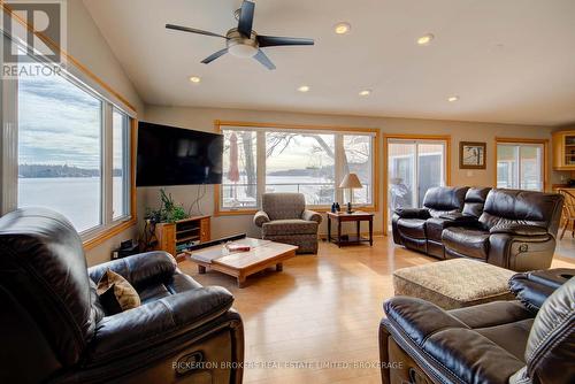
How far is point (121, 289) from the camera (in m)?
1.333
